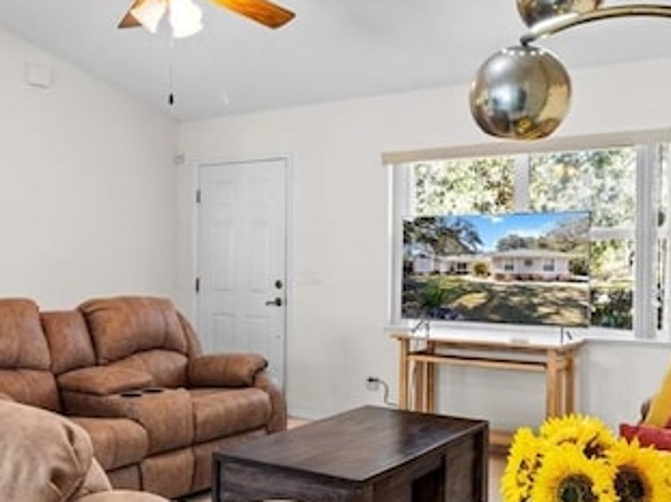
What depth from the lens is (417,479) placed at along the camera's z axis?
2.92 metres

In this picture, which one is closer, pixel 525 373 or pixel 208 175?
pixel 525 373

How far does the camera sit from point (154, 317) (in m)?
4.53

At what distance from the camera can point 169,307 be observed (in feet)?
15.4

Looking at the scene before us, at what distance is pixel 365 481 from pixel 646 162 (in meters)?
3.07

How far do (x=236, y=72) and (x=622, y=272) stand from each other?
2.91m

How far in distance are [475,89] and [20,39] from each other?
16.7 ft

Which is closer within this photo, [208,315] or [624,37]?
[624,37]

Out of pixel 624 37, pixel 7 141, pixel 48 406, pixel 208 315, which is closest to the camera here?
pixel 48 406

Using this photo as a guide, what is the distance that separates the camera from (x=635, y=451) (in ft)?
3.88

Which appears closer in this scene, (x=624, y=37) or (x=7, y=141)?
(x=624, y=37)

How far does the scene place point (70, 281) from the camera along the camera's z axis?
5.71m

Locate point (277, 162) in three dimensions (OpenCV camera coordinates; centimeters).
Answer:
(-47, -69, 603)

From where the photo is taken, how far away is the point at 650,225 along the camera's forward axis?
4646mm

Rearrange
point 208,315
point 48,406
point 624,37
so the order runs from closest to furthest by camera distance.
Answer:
point 48,406 < point 624,37 < point 208,315

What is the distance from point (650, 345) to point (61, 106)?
4363 mm

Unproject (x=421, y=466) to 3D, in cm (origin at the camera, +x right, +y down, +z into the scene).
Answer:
(32, 81, 285)

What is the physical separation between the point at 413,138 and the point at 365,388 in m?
1.82

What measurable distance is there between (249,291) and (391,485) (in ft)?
12.0

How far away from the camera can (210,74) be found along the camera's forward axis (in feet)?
18.1

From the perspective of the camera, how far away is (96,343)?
165 inches

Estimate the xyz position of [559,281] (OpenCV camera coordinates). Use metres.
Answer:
(1.40, 0.19, 4.85)

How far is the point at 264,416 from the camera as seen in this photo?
4.18 m
